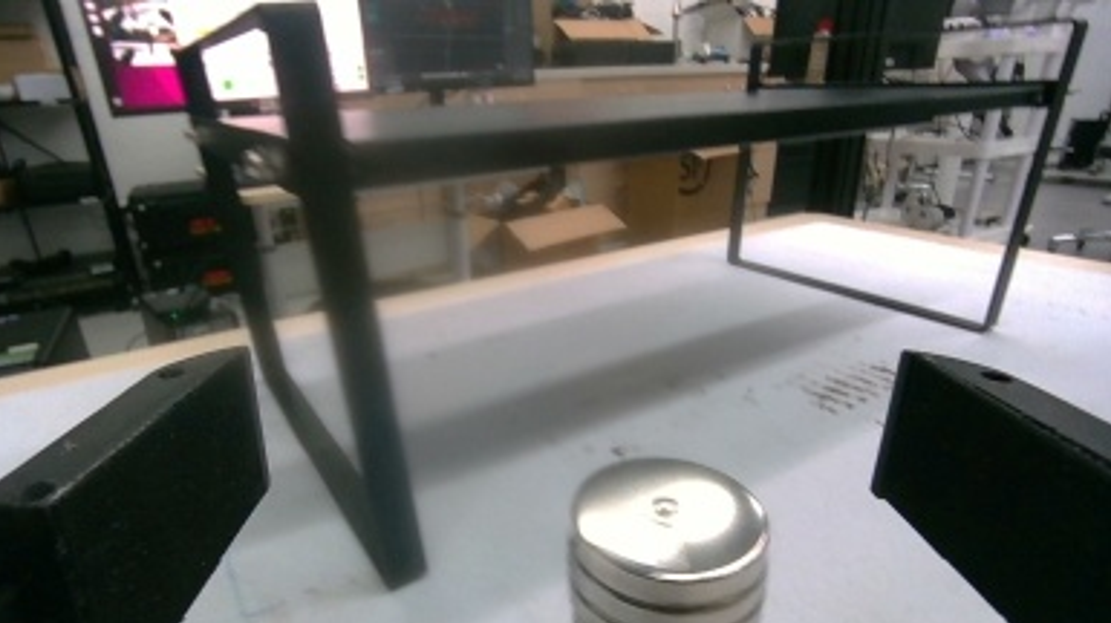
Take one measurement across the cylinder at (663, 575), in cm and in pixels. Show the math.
Actual span: about 3.9 cm
Opposite edges: (569, 575), (766, 575)
Apparent span = 766 - 569 = 197 px
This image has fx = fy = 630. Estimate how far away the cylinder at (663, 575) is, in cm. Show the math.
Depth = focal length * actual span / apparent span = 630 * 3.9 / 197 = 12.5 cm
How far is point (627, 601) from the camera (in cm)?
12.1
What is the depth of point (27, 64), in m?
2.278
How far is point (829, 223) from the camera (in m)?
0.683
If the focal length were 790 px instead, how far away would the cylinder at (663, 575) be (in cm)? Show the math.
Depth = focal length * actual span / apparent span = 790 * 3.9 / 197 = 15.6 cm
